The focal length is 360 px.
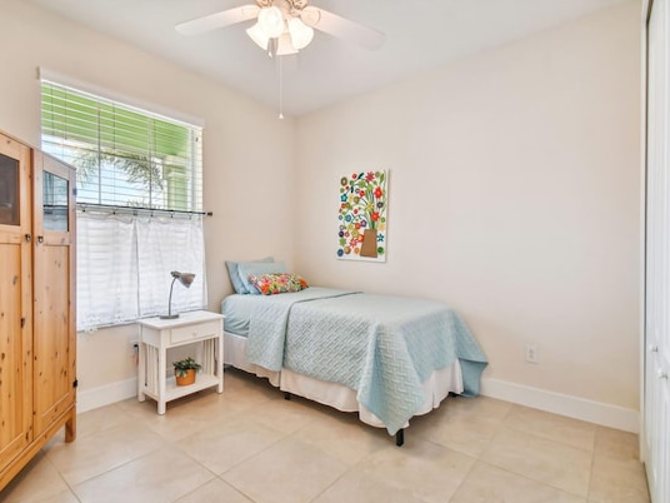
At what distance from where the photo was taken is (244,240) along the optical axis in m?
3.60

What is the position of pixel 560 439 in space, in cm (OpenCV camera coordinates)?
(133, 111, 210)

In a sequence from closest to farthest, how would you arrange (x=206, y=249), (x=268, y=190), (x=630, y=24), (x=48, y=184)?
(x=48, y=184) < (x=630, y=24) < (x=206, y=249) < (x=268, y=190)

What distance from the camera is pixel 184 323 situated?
2.55 meters

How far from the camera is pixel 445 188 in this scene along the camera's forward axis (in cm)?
298

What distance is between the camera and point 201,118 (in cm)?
319

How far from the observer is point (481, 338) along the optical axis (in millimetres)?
2783

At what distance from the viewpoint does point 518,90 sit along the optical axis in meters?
2.63

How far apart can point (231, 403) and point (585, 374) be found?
2.45 meters

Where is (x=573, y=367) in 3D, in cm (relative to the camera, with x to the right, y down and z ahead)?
(161, 78, 241)

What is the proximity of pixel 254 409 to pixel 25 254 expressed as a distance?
64.6 inches

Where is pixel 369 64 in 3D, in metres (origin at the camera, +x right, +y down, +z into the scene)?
(0.28, -1.53, 2.97)

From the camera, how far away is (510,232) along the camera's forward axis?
266 centimetres

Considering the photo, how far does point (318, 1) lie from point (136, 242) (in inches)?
81.8

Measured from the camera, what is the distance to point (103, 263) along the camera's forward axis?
2562mm

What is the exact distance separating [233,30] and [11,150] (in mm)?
1633

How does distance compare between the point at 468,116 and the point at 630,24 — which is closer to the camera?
the point at 630,24

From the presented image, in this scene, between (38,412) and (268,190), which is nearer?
(38,412)

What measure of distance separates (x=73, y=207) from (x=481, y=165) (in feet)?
9.13

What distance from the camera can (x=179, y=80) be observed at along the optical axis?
305 cm

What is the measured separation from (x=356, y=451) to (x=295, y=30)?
2.26 metres

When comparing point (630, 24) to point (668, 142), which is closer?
point (668, 142)

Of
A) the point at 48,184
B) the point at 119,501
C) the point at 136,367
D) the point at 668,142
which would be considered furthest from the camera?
the point at 136,367
